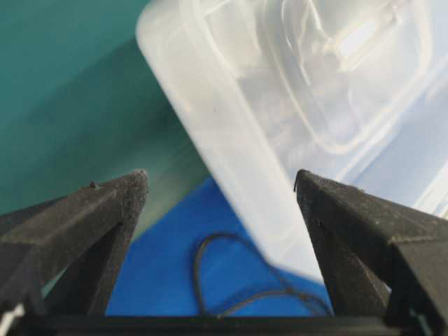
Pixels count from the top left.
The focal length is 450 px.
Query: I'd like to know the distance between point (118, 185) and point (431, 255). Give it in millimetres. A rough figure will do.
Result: 92mm
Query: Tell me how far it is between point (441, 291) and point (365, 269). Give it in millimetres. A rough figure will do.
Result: 43mm
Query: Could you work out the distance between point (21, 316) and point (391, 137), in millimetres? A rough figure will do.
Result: 341mm
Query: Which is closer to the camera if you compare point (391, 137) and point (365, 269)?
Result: point (365, 269)
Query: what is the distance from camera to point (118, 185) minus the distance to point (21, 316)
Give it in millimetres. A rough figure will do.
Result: 56mm
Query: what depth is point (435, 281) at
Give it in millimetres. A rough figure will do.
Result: 87mm
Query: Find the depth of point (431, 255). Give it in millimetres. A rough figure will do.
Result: 89mm
